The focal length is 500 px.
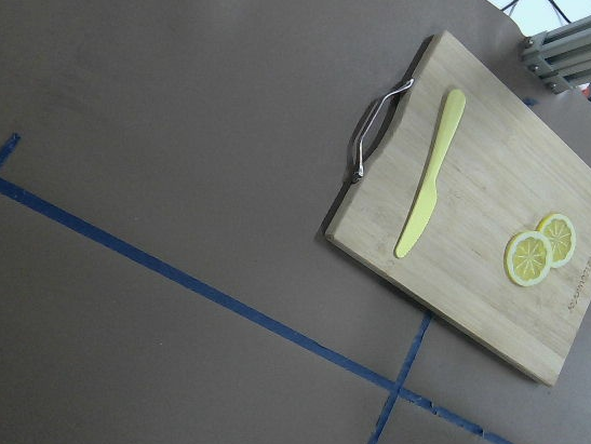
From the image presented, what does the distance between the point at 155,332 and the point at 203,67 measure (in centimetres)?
21.8

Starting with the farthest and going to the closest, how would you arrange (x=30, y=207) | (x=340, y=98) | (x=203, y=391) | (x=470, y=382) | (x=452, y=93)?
(x=470, y=382)
(x=452, y=93)
(x=340, y=98)
(x=203, y=391)
(x=30, y=207)

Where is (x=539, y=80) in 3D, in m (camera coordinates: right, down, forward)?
(0.270, -0.157, 0.562)

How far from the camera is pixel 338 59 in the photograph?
1.524 feet

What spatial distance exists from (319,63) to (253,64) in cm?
6.3

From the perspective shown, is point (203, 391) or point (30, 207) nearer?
point (30, 207)

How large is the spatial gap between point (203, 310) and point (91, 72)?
20.4cm

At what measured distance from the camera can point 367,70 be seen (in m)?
0.477

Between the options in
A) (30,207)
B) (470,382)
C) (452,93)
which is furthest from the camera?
(470,382)

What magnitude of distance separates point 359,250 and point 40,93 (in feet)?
0.940

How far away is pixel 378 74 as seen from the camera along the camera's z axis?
1.579 feet

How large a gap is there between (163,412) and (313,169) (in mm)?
242

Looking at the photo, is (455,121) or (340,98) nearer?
(340,98)

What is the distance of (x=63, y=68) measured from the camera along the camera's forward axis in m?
0.373

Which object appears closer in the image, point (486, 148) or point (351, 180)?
point (351, 180)

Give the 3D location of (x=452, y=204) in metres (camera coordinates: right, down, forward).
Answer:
(0.155, -0.017, 0.500)

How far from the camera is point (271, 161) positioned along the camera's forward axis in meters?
0.438

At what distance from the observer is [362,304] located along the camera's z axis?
475 millimetres

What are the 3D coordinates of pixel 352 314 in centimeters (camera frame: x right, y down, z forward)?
(5.4, 8.7, 47.1)

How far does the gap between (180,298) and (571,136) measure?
1.560ft

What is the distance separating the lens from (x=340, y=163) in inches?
18.33

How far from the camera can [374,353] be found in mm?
480

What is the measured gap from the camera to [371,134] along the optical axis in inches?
18.78
